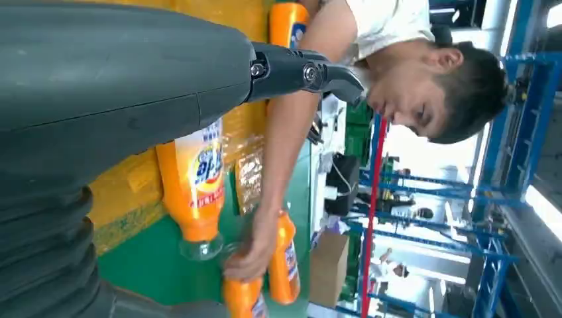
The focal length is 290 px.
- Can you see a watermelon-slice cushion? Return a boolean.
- False
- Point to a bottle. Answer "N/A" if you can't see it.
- (197, 188)
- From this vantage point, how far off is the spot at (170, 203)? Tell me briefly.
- 34.9cm from the camera.
